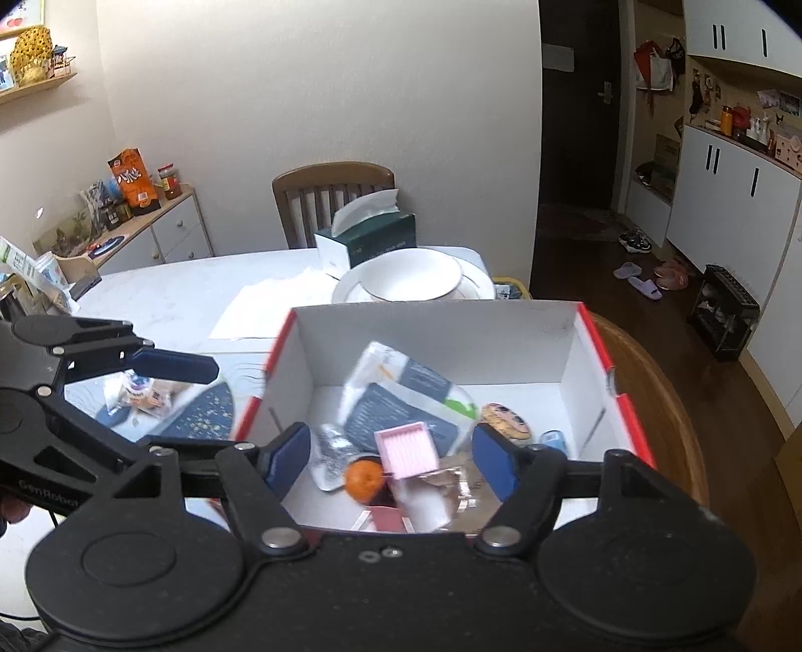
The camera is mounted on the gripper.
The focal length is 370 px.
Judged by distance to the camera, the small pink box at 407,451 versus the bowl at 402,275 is closer.
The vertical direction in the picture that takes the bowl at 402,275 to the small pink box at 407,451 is down.
